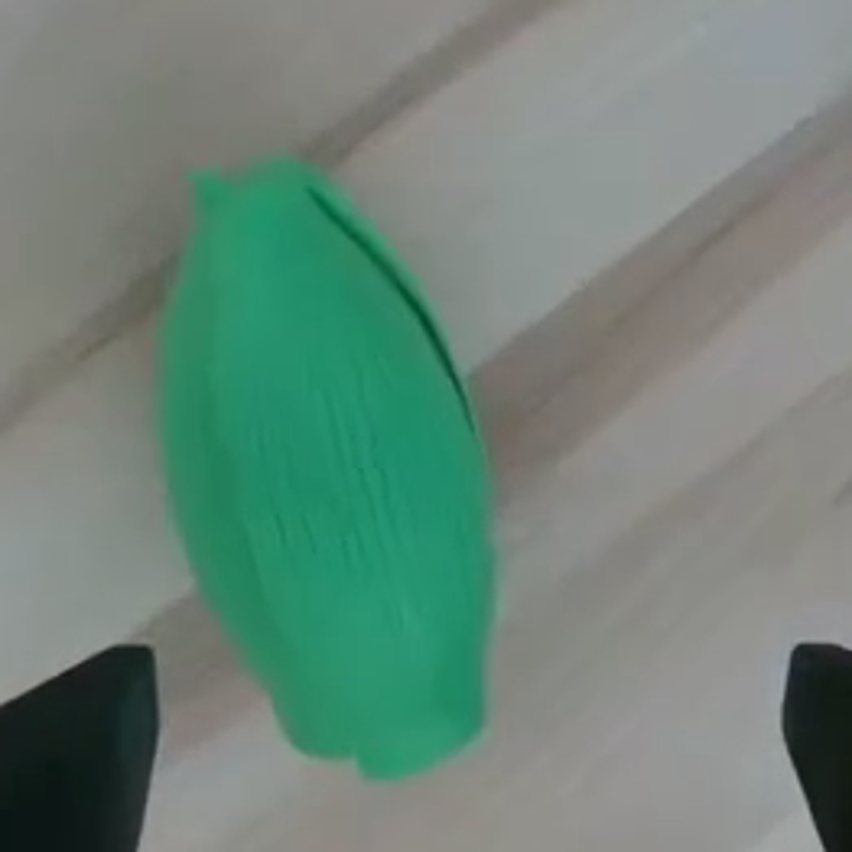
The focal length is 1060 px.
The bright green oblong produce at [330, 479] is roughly 1.8 in across.
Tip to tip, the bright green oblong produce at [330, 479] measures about 3.5 in.
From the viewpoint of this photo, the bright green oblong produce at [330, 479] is 5.4 in away.
